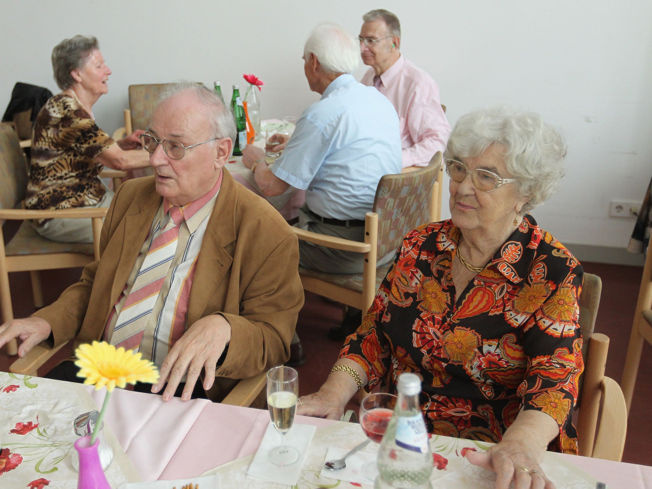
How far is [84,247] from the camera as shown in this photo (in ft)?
8.44

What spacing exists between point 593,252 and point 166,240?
327cm

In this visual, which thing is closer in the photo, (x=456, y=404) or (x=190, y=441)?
(x=190, y=441)

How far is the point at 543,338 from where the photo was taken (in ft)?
4.00

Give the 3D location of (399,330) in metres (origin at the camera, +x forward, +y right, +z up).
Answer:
(1.41, 0.19, -0.22)

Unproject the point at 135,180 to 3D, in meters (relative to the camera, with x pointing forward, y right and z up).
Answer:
(1.77, -0.62, 0.21)

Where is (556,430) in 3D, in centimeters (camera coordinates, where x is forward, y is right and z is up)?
(113, 48, -38)

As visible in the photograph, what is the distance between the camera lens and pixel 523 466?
37.5 inches

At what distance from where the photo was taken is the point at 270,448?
102cm

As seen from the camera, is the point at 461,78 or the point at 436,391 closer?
the point at 436,391

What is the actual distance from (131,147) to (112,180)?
637 millimetres

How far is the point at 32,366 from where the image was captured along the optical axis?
1.34 meters

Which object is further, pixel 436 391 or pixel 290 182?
pixel 290 182

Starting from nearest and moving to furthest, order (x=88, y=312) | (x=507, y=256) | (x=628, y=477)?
(x=628, y=477) → (x=507, y=256) → (x=88, y=312)

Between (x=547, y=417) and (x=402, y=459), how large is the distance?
47cm

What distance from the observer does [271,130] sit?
337cm

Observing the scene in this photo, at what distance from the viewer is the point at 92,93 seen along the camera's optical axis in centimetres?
287

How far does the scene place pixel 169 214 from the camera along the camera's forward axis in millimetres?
1623

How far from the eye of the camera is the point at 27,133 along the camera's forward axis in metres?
3.78

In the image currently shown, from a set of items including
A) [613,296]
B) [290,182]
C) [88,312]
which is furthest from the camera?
[613,296]

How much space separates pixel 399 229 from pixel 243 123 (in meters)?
1.25

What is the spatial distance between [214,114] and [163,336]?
65 centimetres

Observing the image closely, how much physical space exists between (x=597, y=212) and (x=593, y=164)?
0.34 metres
